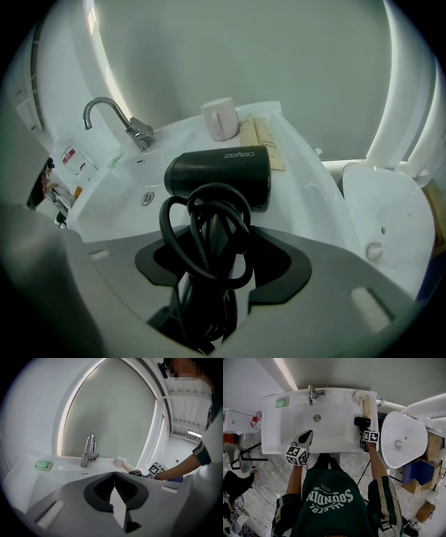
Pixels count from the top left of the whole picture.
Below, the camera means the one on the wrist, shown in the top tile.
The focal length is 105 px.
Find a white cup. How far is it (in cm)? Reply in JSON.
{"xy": [219, 119], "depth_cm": 22.6}
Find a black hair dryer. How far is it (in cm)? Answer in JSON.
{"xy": [219, 179], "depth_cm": 11.1}
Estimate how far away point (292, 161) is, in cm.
15.9
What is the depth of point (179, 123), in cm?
33.2
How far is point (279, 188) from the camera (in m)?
0.141
